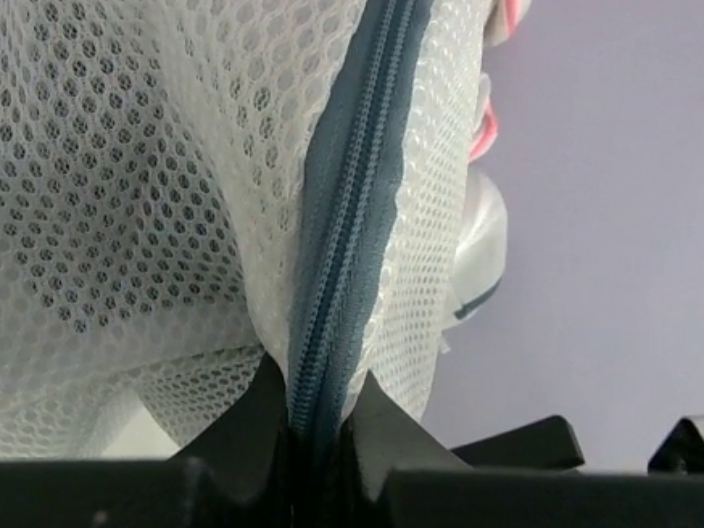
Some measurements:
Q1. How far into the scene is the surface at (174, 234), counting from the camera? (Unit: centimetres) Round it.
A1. 14 cm

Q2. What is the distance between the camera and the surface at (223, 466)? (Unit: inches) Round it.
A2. 3 in

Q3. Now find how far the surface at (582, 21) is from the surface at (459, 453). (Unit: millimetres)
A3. 585 mm

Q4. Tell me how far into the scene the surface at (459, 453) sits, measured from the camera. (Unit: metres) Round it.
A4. 0.29 m

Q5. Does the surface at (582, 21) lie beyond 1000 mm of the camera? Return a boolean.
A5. false

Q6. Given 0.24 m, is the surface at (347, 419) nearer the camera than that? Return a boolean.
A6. true

